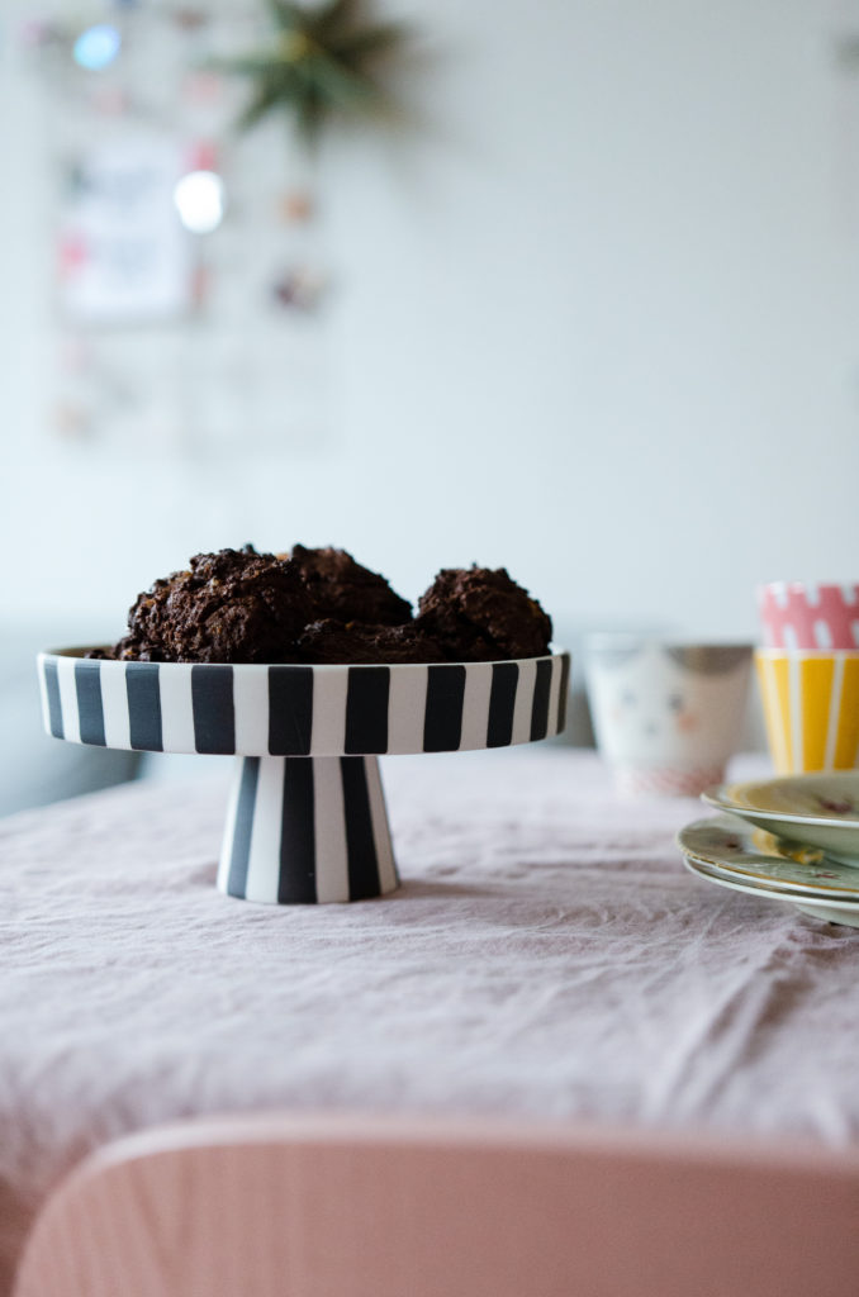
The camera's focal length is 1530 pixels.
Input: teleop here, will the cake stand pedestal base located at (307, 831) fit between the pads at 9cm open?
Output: yes
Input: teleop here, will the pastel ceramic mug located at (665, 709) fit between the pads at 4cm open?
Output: no
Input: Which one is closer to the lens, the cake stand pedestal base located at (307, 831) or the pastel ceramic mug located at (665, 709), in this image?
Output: the cake stand pedestal base
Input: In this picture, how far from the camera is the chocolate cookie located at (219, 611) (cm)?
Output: approximately 60.9cm
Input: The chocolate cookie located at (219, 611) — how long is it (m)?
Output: approximately 0.081m
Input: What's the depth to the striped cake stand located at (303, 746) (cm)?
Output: approximately 58.1cm
